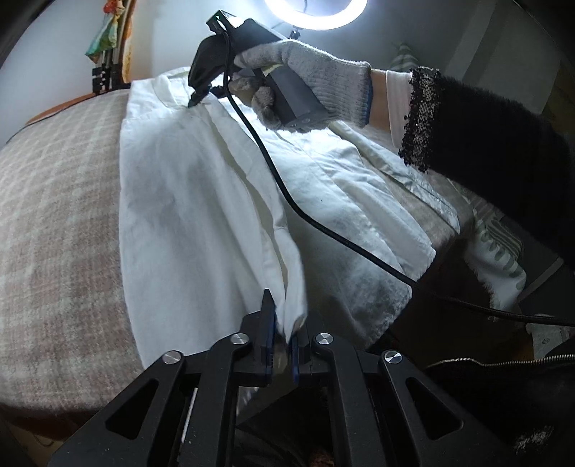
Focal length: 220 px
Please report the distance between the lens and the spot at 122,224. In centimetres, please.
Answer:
~14.0 cm
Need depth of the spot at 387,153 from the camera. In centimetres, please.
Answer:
~40.7 cm
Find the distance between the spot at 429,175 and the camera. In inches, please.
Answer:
~20.7 in
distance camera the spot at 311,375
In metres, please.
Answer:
~0.063 m
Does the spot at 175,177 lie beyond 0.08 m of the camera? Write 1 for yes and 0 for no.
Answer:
1
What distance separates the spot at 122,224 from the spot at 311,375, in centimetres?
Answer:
~16.7 cm
